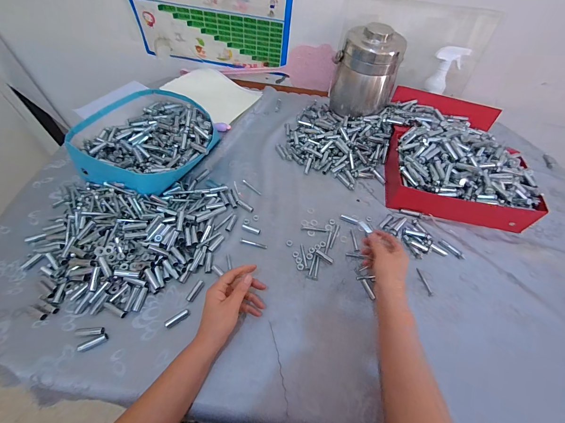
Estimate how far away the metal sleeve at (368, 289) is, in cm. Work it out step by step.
Edge pixels: (363, 279), (374, 300)
Physical size ≈ 4.4 cm
Size in the image = sqrt((374 - 363)^2 + (300 - 279)^2) = 24 px
Focal length ≈ 260 px
Depth = focal length * physical size / size in the image = 260 * 4.4 / 24 = 47.7 cm
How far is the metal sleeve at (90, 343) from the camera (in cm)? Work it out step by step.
Edge pixels: (77, 351), (108, 335)
Physical size ≈ 5.5 cm
Size in the image = sqrt((108 - 77)^2 + (351 - 335)^2) = 35 px
Depth = focal length * physical size / size in the image = 260 * 5.5 / 35 = 40.9 cm
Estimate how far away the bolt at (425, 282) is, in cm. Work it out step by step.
Edge pixels: (417, 268), (432, 296)
Physical size ≈ 6.1 cm
Size in the image = sqrt((432 - 417)^2 + (296 - 268)^2) = 32 px
Depth = focal length * physical size / size in the image = 260 * 6.1 / 32 = 49.6 cm
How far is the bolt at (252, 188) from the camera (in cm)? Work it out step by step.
Edge pixels: (242, 180), (260, 195)
Physical size ≈ 5.6 cm
Size in the image = sqrt((260 - 242)^2 + (195 - 180)^2) = 23 px
Depth = focal length * physical size / size in the image = 260 * 5.6 / 23 = 63.3 cm
